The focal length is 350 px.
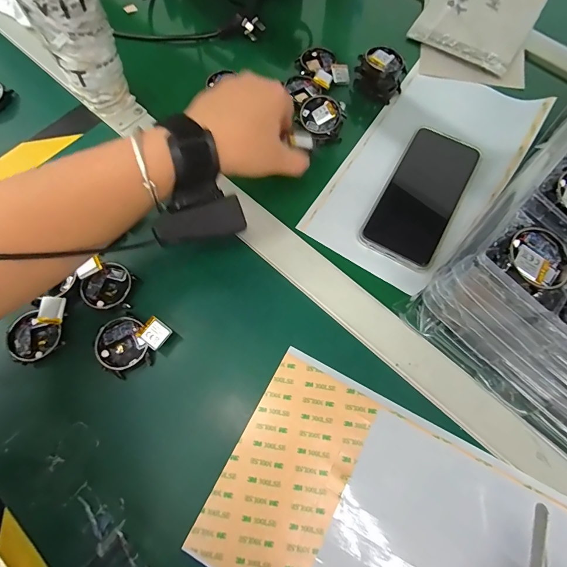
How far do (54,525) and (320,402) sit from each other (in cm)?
22.0

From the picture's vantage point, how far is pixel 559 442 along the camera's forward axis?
0.274m

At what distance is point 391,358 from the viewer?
0.305 meters

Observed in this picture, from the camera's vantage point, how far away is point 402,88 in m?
0.429

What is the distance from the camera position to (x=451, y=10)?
0.462 metres

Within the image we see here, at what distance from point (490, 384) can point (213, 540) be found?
25.0 cm

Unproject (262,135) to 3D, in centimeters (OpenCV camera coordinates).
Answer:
(-1.6, -11.7, 27.2)

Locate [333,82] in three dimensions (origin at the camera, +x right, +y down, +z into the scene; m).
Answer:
(0.061, -0.246, 0.425)

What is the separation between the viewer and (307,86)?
419mm

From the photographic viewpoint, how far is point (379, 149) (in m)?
0.394

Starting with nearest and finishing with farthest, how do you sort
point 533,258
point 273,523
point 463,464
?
point 533,258
point 273,523
point 463,464

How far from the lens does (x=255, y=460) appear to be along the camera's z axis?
277 millimetres

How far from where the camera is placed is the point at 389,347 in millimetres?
308

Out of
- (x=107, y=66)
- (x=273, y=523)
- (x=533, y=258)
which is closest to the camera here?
(x=533, y=258)

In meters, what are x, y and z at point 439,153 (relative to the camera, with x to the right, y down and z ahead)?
(0.172, -0.143, 0.380)

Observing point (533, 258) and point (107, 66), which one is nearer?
point (533, 258)

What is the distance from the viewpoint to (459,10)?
463 mm

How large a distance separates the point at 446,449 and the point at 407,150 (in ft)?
0.994

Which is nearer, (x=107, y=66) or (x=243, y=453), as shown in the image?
(x=243, y=453)

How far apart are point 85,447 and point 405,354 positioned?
27.7 centimetres

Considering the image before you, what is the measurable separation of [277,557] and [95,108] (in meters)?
0.455

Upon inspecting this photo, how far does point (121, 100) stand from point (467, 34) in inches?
17.34

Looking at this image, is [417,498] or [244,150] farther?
[417,498]
